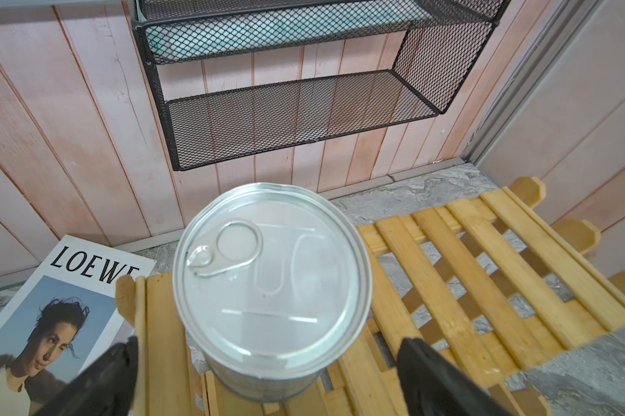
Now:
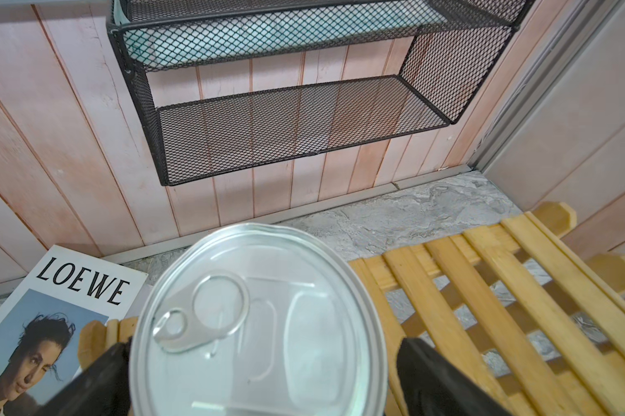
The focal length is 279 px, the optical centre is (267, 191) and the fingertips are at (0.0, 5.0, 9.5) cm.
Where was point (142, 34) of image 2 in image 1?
[161, 30]
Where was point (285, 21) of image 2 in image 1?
[286, 18]
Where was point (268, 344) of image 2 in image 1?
[278, 270]
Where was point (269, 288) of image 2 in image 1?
[277, 231]
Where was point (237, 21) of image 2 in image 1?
[244, 18]
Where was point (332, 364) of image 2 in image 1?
[330, 284]
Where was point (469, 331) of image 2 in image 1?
[451, 286]
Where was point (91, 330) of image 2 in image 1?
[125, 281]
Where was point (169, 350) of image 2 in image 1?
[200, 274]
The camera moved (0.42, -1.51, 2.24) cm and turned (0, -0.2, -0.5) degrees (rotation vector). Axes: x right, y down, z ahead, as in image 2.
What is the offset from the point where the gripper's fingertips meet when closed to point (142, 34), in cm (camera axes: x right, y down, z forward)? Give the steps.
In image 1: (161, 30)
Lens distortion: small
With the camera's turn undone = (161, 30) rotated by (0, 0.2, 0.5) degrees = (164, 29)
Parallax in x = 164 - 142 = 22 px
Pixels from centre = 164 - 267 = -103 px
Depth = (focal length · move right - pixels from centre · move ahead) / parallax = (279 · 0.42 - (-103) · 2.24) / 22 = (117.18 - (-230.72)) / 22 = 347.9 / 22 = 15.8 cm
Right of the camera ≈ -7.1 cm
Down from the camera ≈ -8.4 cm
Offset = (right, down, depth) - fingertips = (-7.1, -8.4, 15.8) - (0.0, 5.0, 9.5) = (-7.1, -13.4, 6.3) cm
Would closing now pinch that exact spot? no
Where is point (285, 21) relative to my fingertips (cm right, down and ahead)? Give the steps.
In image 1: (286, 18)
Lens distortion: small
With the camera's turn undone = (286, 18) rotated by (0, 0.2, 0.5) degrees = (288, 18)
Parallax in x = 288 - 285 = 3 px, too small to triangulate
Estimated depth ≈ 19.1 cm
Right of the camera ≈ 1.3 cm
Down from the camera ≈ -11.0 cm
Offset = (right, down, depth) - fingertips = (1.3, -11.0, 19.1) - (0.0, 5.0, 9.5) = (1.3, -16.0, 9.6) cm
Would closing now pinch that exact spot? no
